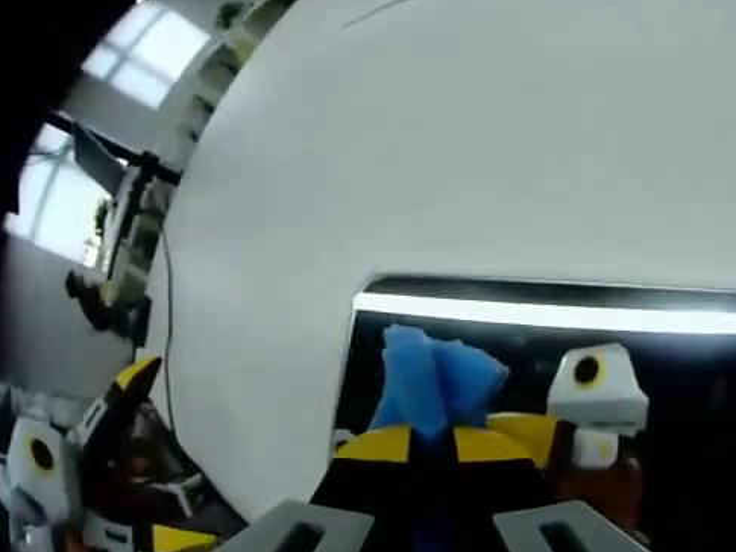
How far into the scene is the blue cloth seen at 434,376, counting from the camera, in cm? Just the number.
=> 10.7
How long would a straight line from the blue cloth seen at 434,376 to the point at 469,99 be, in cm? Just the number.
=> 17.3
Depth of the point at 260,37 from the viewer, in cm? Just the number.
=> 284.3
The point at 401,62 and the point at 557,331: which of them is farther from the lens?
=> point at 401,62
